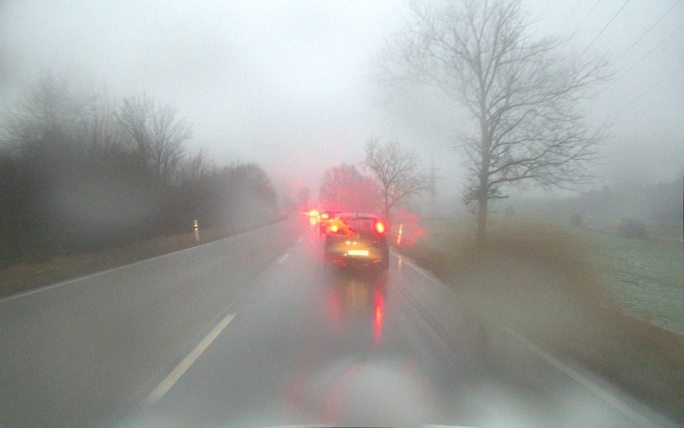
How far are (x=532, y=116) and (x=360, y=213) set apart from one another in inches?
498

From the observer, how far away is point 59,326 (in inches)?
296

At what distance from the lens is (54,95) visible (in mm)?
22862

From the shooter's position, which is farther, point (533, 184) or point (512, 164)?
point (512, 164)

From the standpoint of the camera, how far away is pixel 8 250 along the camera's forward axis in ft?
56.3

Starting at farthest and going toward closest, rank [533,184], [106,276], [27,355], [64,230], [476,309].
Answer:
1. [533,184]
2. [64,230]
3. [106,276]
4. [476,309]
5. [27,355]

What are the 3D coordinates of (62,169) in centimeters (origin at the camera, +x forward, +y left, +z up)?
(2236, 1109, 150)

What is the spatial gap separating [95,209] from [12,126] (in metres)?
4.23

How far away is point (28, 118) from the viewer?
2151cm

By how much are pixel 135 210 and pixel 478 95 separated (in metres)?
18.6

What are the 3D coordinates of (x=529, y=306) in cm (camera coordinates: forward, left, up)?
(920, -290, -146)

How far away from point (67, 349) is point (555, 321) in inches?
248

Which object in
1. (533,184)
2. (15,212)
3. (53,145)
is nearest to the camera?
(15,212)

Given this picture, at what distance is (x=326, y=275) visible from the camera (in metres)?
13.7

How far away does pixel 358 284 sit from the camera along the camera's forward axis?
539 inches

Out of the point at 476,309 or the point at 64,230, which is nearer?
the point at 476,309

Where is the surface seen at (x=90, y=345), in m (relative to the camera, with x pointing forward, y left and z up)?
(6.51, 2.91, -1.46)

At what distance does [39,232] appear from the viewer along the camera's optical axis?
2123 cm

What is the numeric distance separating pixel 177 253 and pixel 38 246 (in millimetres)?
4798

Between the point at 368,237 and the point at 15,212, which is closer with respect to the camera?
the point at 368,237

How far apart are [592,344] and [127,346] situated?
5350mm

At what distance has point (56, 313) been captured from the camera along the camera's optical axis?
27.5 feet

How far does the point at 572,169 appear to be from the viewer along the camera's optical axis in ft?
80.7
